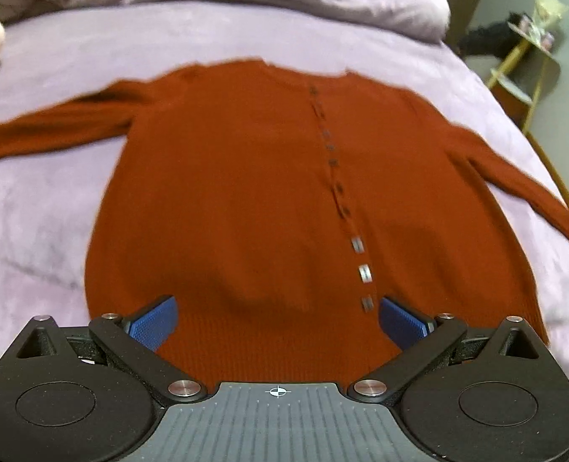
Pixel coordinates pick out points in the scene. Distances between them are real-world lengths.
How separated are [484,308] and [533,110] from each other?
229.7cm

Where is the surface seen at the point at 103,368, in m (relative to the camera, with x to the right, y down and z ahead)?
(-0.043, 0.034, 0.061)

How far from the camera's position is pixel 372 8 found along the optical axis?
764 millimetres

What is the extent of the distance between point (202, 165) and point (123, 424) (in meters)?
0.303

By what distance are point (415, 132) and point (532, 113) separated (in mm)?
2086

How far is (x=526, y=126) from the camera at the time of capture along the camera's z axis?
67.09 inches

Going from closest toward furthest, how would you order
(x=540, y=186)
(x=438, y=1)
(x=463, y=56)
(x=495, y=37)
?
1. (x=540, y=186)
2. (x=438, y=1)
3. (x=495, y=37)
4. (x=463, y=56)

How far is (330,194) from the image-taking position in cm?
33.4

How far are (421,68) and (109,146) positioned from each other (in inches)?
28.37

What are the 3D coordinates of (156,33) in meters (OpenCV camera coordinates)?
(-0.282, -0.439, 0.552)

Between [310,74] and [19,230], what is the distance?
50.2 centimetres

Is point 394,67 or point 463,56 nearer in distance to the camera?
point 394,67

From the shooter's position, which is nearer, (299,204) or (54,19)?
(299,204)

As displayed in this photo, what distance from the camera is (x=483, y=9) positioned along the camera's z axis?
199.9cm

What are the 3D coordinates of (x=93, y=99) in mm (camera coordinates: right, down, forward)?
(-275, -188, 361)

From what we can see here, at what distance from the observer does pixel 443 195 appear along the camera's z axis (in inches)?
14.74

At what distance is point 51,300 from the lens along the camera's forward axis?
219 mm

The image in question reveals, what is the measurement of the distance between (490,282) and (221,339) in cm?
29.8

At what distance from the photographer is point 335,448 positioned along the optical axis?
46 millimetres

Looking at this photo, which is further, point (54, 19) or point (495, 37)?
point (495, 37)

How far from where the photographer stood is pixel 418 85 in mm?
591

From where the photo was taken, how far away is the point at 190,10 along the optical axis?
0.671 m

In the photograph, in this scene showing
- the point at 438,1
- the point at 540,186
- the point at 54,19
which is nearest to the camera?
the point at 540,186
